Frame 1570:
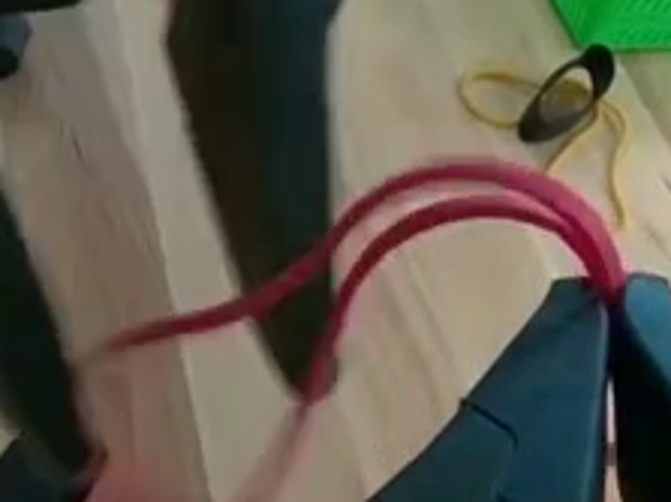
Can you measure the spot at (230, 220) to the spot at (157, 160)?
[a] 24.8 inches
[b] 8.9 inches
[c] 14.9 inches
b

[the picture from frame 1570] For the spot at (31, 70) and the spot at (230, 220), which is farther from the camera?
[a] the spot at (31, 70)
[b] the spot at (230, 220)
a

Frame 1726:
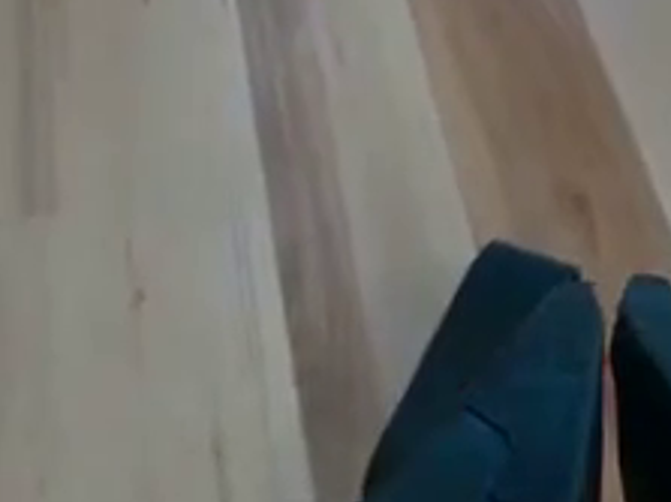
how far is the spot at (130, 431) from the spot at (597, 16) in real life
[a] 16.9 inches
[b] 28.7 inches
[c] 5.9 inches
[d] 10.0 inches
c

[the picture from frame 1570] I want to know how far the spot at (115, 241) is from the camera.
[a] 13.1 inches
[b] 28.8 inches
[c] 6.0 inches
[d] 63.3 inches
a

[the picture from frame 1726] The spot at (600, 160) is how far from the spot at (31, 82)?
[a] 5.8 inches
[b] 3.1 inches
a

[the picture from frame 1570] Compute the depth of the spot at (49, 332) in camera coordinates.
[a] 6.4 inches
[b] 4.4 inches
b

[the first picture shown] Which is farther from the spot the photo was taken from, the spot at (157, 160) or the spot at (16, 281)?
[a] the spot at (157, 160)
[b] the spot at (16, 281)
a

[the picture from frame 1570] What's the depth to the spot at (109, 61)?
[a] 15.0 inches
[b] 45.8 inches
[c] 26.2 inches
a

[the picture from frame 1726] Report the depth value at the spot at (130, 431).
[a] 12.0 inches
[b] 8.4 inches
b

